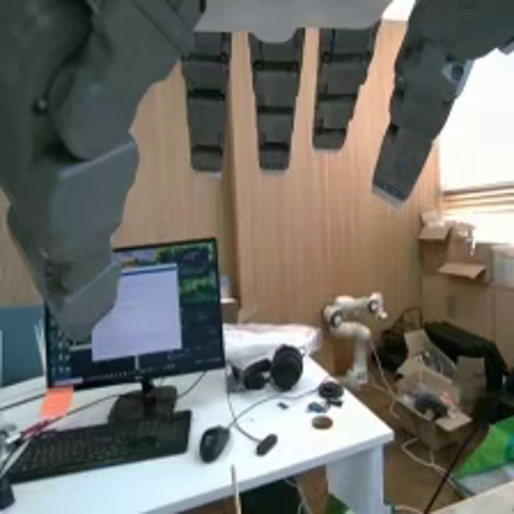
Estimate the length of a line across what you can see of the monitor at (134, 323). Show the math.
Real size ≈ 53.1 cm
Edge pixels: (46, 330), (220, 317)
Apparent size = √((220 − 46)² + (330 − 317)²) = 174 px
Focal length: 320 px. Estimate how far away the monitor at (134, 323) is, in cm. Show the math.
Depth = focal length × real size / apparent size = 320 × 53.1 / 174 = 97.7 cm
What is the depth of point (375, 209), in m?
3.065
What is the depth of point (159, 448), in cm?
79.8
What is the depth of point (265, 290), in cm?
264.5
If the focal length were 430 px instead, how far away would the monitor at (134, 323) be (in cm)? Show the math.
Depth = focal length × real size / apparent size = 430 × 53.1 / 174 = 131.2 cm
